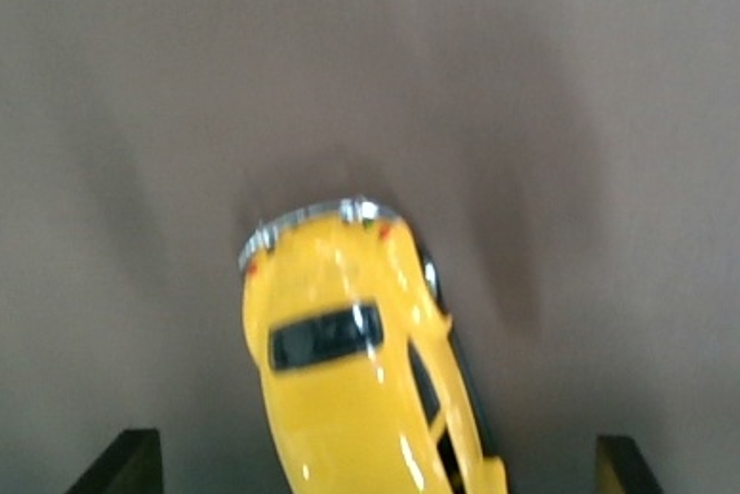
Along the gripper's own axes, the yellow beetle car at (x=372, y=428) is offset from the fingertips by 0.002 meters left, 0.011 meters up and 0.011 meters back.
